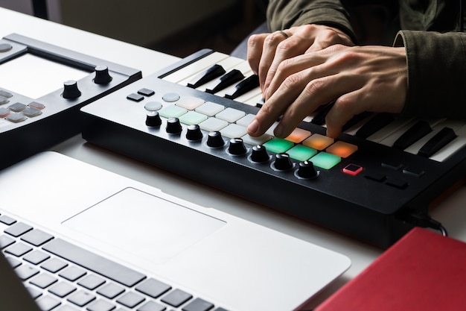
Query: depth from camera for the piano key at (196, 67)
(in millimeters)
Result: 1062 mm or so.
